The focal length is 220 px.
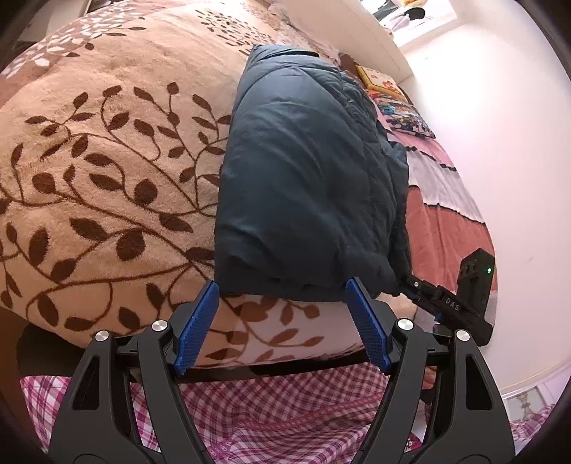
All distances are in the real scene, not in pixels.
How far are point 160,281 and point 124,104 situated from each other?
0.18 m

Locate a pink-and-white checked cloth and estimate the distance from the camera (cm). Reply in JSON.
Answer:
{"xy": [250, 410], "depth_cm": 19.5}

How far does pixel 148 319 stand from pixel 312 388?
254 millimetres

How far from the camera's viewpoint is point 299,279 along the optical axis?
144mm

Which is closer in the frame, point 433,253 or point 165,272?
point 165,272

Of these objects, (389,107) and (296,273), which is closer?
(296,273)

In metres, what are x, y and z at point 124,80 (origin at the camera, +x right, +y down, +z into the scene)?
(-0.180, -0.169, 0.155)

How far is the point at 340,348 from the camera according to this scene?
279 mm

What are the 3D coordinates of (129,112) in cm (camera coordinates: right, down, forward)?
(-15.2, -11.5, 15.3)

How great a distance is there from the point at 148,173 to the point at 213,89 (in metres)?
0.18

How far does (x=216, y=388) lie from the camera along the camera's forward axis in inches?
7.66

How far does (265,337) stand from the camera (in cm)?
19.8

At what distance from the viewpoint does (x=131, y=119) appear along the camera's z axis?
154 millimetres

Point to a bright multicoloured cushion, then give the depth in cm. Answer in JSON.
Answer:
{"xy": [403, 107], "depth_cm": 98.5}

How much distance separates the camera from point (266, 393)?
0.738 feet

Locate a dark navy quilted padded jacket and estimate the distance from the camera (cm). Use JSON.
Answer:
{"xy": [307, 171], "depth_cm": 14.2}

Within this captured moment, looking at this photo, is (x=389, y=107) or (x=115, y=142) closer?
(x=115, y=142)

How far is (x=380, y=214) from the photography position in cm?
18.1

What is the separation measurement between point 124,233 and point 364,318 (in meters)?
0.16

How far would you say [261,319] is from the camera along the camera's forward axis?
0.629 ft
